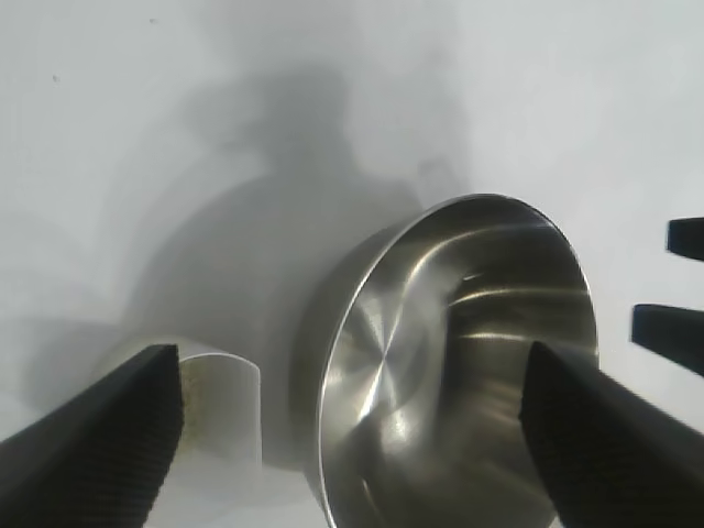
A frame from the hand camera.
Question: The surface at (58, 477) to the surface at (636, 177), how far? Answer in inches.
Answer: 23 inches

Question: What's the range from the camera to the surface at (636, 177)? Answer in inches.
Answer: 22 inches

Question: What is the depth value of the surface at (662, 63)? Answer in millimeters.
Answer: 583 millimeters

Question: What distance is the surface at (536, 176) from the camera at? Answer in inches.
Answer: 19 inches

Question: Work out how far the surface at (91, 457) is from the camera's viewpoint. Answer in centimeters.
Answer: 9 centimeters

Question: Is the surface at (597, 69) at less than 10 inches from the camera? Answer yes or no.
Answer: no

